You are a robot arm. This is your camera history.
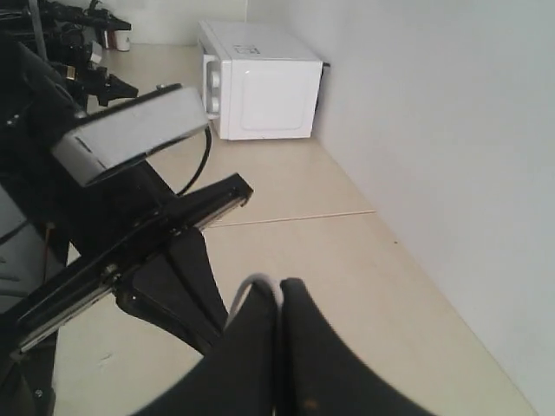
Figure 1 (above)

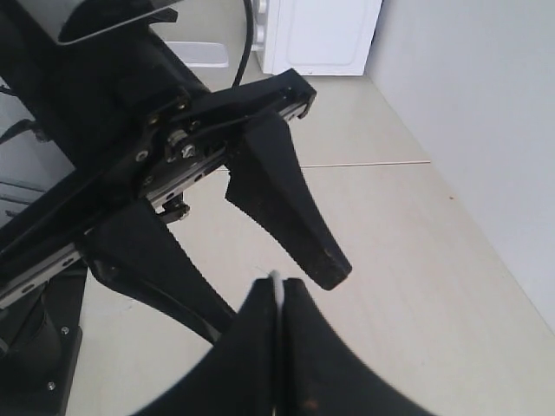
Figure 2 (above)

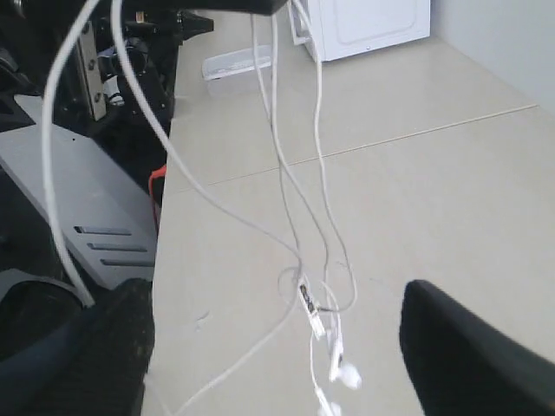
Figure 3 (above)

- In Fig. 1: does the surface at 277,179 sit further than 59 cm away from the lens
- yes
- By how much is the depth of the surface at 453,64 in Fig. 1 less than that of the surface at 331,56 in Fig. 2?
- 40.5 cm
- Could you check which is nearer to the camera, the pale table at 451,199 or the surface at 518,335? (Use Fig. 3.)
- the surface at 518,335
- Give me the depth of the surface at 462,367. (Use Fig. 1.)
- 72.0 cm
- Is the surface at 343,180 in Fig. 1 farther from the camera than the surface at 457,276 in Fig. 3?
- yes
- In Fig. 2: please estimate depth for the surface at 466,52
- 81.4 cm
